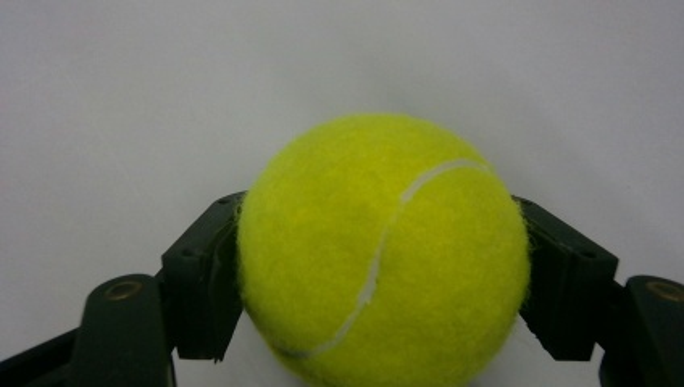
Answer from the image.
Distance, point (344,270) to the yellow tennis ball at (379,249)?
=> 0.7 cm.
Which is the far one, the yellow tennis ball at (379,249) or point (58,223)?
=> Point (58,223).
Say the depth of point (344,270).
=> 6.0 cm.
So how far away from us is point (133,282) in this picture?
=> 6.5 cm.
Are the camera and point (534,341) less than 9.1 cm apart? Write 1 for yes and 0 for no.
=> 0
